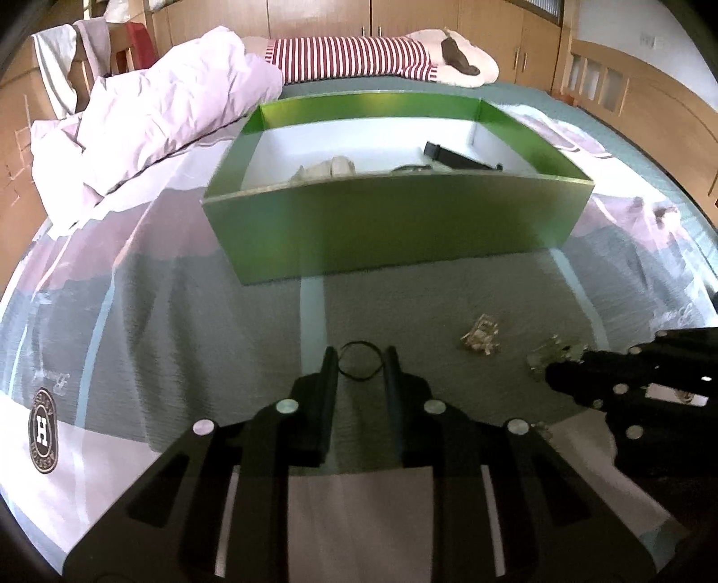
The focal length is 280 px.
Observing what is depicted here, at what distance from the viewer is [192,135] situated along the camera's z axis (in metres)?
0.355

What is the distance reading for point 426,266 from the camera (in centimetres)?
18.7

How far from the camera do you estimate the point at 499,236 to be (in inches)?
6.93

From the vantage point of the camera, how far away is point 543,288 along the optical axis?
174mm

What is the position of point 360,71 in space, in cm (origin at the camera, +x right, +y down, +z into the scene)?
(0.3, -65.4, 66.0)

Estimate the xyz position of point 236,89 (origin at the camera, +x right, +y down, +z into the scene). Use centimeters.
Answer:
(-22.5, -35.6, 37.4)

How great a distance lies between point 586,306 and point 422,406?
18.1 centimetres

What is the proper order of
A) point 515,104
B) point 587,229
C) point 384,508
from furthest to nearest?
point 515,104, point 587,229, point 384,508

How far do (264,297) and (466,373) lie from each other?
0.132m

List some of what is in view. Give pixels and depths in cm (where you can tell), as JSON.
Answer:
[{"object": "striped cushion", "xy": [350, 58], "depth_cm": 62.8}, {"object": "thin black ring", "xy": [361, 345]}, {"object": "open green box", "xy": [395, 233], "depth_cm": 16.2}, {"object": "bunched white quilt", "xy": [171, 112], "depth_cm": 30.5}]

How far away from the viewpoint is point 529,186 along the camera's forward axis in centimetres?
14.1

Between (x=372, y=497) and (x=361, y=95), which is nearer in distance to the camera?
(x=372, y=497)

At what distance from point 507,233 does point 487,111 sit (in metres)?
0.200

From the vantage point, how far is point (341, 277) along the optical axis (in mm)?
182

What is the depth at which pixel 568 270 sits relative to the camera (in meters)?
0.185

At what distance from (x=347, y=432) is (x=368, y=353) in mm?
46

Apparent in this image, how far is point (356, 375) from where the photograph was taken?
0.464 feet

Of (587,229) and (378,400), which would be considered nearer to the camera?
(378,400)
